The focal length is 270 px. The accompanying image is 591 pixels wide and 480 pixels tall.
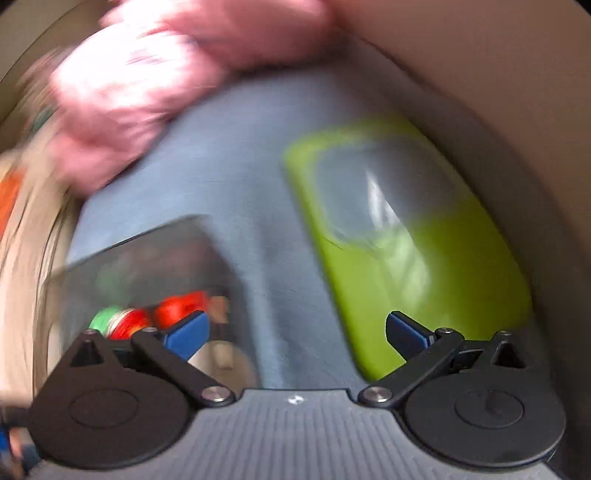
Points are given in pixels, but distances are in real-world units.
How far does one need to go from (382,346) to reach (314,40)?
2.077 ft

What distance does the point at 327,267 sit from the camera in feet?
1.106

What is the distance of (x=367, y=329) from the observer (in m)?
0.279

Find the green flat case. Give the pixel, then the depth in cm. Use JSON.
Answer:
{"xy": [425, 259], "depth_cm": 29.9}

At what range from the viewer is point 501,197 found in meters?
0.261

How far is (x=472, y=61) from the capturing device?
0.723 feet

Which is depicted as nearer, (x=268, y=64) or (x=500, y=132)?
(x=500, y=132)

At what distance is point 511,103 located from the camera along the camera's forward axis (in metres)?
0.198

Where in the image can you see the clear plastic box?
(148,251)

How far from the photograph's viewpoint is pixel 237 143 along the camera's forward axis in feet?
1.743

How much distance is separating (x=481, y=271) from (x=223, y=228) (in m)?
0.385

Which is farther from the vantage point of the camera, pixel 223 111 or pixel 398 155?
pixel 223 111

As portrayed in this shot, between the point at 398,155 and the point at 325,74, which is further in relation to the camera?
the point at 325,74

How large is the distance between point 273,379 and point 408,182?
326mm

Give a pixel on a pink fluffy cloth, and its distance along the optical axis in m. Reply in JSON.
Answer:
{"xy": [148, 67], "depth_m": 0.440}

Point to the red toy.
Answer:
(177, 308)

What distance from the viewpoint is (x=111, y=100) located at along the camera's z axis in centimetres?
41.3

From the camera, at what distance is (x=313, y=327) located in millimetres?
317

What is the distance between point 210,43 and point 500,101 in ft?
1.915

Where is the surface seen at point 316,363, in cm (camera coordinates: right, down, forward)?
(2.1, 12.6, 29.7)

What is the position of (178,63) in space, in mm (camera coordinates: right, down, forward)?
(-281, -447, 489)
